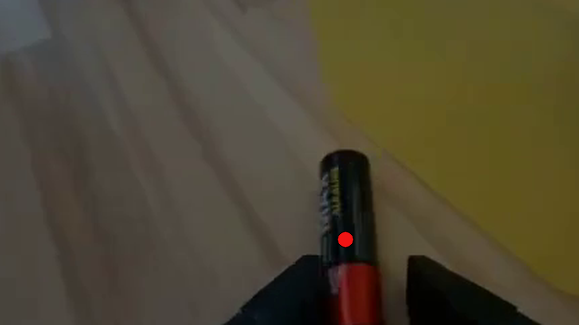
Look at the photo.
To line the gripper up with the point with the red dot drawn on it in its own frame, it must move 0.01 metres up.
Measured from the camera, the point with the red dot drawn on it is 0.10 metres away.
